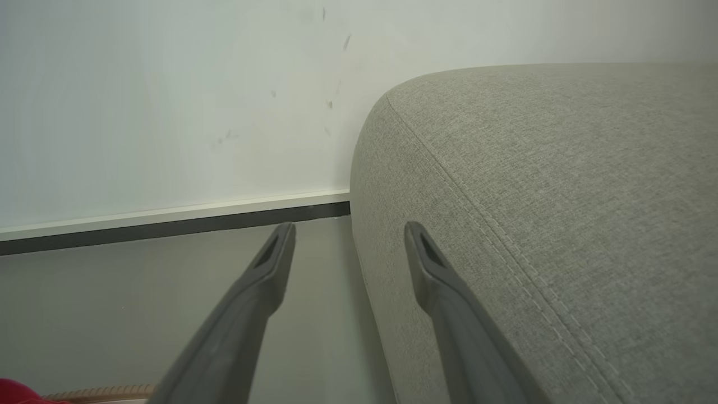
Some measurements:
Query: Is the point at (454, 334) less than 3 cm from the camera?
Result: nope
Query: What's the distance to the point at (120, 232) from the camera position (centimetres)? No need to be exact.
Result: around 54 cm
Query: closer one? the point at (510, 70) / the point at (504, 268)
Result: the point at (504, 268)
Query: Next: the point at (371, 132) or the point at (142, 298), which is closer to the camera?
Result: the point at (371, 132)
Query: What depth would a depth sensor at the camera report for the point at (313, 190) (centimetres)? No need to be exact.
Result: around 56 cm
